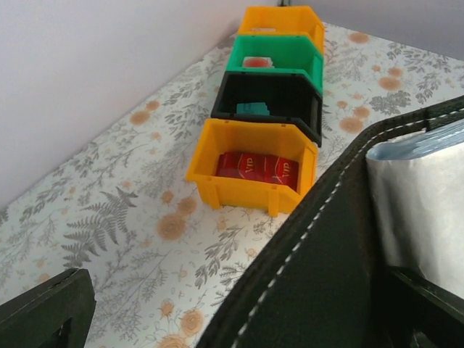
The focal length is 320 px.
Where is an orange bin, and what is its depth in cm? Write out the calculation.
Position in the image: (278, 139)
Edge pixels: (192, 159), (314, 174)
Size in pixels = √((314 − 192)² + (174 − 159)²) = 123 px
Real size ≈ 18.3 cm
Depth = focal length × real size ÷ size in pixels = 320 × 18.3 ÷ 123 = 47.6 cm
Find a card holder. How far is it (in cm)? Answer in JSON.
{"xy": [315, 296], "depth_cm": 6.4}
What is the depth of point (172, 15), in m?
0.62
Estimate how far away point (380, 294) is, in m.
0.09
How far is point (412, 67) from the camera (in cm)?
64.8
